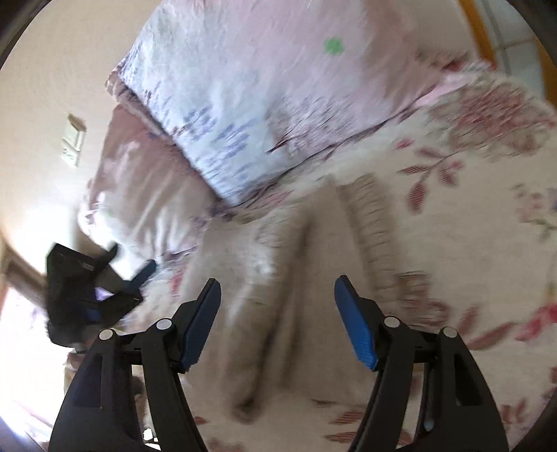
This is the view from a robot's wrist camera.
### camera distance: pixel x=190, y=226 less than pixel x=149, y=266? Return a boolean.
false

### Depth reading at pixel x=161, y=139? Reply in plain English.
329 mm from the camera.

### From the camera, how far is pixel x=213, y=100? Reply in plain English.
241 mm from the camera.

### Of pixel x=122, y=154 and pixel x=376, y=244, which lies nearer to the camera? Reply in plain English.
Pixel x=376, y=244 is the nearer one.

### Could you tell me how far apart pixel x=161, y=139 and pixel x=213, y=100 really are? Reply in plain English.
~156 mm

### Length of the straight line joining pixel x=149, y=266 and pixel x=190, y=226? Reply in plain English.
roughly 176 mm

